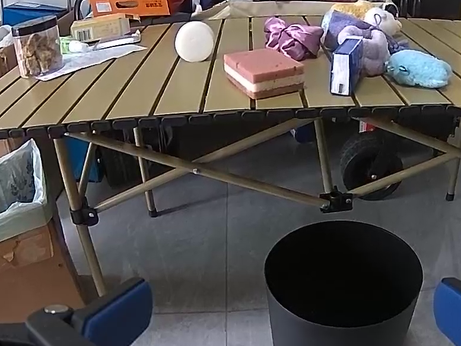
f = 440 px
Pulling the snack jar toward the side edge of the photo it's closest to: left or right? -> left
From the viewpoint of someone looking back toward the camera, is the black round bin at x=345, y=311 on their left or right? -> left
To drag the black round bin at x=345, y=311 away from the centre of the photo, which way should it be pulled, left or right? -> right
